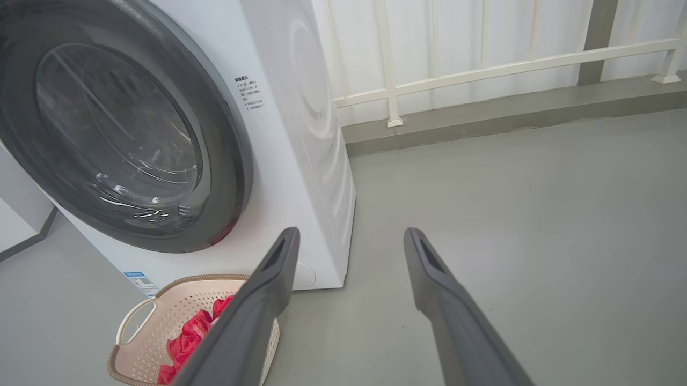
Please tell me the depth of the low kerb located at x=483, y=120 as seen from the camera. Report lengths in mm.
approximately 1166 millimetres
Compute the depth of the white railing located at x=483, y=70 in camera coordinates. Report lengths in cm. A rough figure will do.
approximately 119 centimetres
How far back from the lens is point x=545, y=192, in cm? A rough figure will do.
approximately 81 centimetres
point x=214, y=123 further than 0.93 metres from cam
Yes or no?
no
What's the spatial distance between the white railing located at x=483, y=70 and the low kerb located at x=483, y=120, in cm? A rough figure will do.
approximately 25 centimetres
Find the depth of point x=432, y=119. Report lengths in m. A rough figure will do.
approximately 1.30 metres
